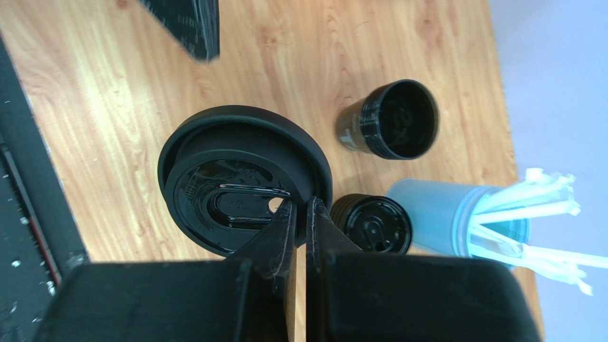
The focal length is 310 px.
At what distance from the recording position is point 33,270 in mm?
318

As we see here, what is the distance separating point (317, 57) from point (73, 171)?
33.0 centimetres

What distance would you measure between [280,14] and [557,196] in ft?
1.266

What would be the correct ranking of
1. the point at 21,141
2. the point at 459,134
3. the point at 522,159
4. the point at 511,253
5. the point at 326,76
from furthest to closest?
the point at 522,159
the point at 459,134
the point at 326,76
the point at 511,253
the point at 21,141

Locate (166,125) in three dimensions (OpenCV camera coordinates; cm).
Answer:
(-15.9, -5.2, 36.1)

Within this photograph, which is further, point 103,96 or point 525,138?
point 525,138

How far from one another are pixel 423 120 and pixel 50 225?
1.449ft

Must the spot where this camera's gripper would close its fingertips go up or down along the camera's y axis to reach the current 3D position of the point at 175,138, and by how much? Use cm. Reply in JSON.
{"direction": "up", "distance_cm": 3.1}

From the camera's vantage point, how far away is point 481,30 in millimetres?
544

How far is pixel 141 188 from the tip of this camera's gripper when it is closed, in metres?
0.275

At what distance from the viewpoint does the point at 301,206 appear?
5.23 inches

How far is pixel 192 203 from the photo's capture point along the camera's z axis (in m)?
0.146

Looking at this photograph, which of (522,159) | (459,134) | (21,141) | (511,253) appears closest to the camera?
(21,141)

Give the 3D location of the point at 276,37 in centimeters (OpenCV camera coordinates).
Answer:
(-3.1, -17.7, 40.7)

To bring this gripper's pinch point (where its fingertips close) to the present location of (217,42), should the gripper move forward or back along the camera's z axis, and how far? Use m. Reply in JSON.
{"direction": "back", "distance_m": 0.035}

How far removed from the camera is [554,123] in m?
0.513

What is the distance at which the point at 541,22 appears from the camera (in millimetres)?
487

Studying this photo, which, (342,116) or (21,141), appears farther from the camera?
(342,116)

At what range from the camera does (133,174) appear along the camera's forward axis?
35.0 centimetres

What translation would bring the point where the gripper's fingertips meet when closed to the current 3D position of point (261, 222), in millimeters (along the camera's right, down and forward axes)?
(-18, 9, 4)

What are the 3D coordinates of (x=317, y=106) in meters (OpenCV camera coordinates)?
(0.024, -0.090, 0.432)

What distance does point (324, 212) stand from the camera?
4.77 inches

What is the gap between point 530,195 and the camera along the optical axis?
325mm

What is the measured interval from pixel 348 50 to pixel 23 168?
0.420 meters

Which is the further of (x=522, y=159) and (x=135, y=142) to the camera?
(x=522, y=159)

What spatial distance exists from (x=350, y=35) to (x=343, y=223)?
273 millimetres

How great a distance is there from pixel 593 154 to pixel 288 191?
0.582 metres
